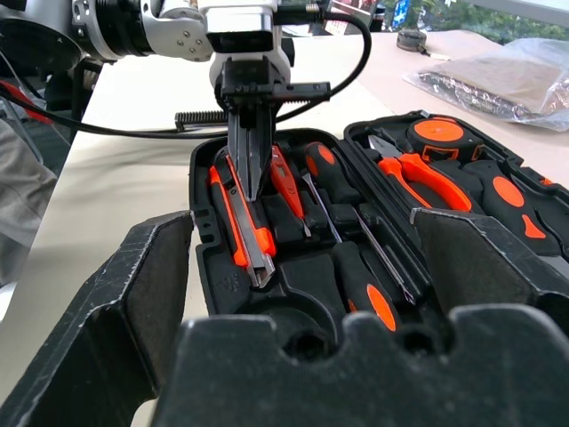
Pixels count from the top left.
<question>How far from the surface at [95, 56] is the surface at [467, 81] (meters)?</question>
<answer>Best guess: 0.447 m.</answer>
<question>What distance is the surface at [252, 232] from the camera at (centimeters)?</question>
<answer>24.5 cm, roughly.</answer>
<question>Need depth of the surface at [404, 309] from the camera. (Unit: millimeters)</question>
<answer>Maybe 216 mm.</answer>
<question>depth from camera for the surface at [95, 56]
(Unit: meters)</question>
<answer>Close to 0.298 m.</answer>
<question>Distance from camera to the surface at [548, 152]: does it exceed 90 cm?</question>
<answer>no</answer>
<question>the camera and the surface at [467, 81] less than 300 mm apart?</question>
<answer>no</answer>
